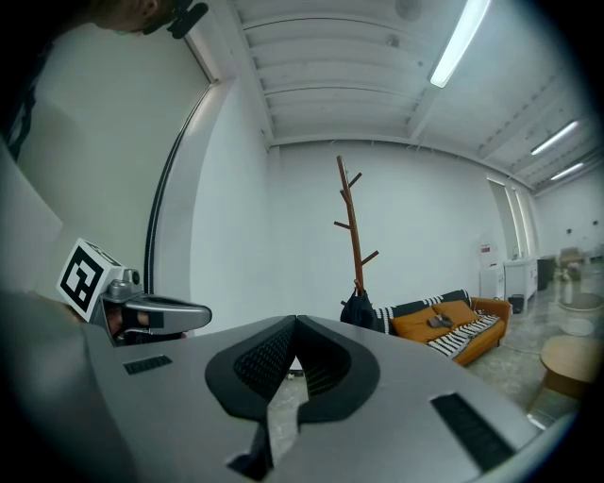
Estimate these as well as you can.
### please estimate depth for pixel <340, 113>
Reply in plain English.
From the viewpoint of this photo, pixel <340, 113> is 123.4cm away.

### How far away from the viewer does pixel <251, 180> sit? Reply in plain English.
In camera coordinates, pixel <251, 180> has a depth of 104.5cm.

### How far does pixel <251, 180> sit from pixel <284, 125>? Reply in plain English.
Pixel <284, 125> and pixel <251, 180> sit about 96.4cm from each other.

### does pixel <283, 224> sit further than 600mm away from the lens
Yes.

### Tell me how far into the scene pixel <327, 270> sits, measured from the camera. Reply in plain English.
Pixel <327, 270> has a depth from the camera of 137.2cm.

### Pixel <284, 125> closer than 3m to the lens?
Yes.

